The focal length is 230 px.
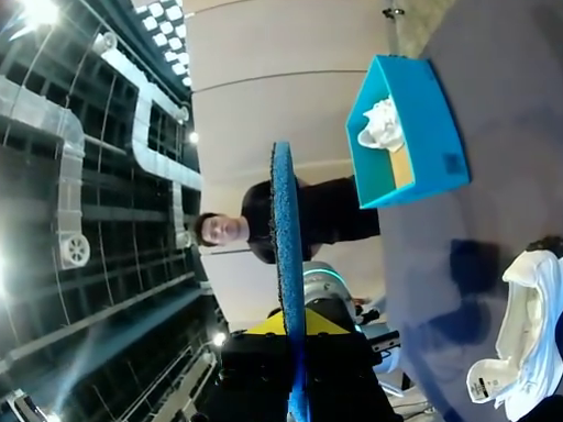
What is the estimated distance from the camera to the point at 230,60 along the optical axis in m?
1.662

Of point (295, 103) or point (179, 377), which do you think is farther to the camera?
point (179, 377)

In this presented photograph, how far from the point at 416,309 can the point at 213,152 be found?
5.992ft

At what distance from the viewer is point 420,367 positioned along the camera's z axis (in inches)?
20.78

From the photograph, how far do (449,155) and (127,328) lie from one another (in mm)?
5202

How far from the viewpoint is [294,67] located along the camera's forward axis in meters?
1.688

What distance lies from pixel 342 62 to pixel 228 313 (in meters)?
2.453

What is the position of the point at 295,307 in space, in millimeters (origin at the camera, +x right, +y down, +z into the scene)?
(5, 38, 86)

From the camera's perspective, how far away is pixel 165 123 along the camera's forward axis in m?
5.081

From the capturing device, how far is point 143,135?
4201 mm

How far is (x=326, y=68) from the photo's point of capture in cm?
167.9

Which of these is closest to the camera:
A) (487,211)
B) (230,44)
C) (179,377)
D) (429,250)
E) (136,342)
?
(487,211)

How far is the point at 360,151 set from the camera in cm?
72.2

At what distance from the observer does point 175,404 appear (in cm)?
385.3

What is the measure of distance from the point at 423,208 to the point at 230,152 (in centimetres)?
164.3

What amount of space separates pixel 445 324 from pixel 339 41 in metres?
2.120

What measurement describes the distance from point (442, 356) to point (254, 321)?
1.778 m

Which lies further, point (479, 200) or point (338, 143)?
point (338, 143)

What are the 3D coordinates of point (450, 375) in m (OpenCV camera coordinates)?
(0.426, 0.417, 0.358)

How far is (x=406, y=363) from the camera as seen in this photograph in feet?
2.113

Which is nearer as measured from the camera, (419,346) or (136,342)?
(419,346)

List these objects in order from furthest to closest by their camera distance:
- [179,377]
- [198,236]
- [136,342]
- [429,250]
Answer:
[179,377], [136,342], [198,236], [429,250]

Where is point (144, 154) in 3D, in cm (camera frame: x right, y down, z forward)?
(-296.1, -125.1, 427.6)
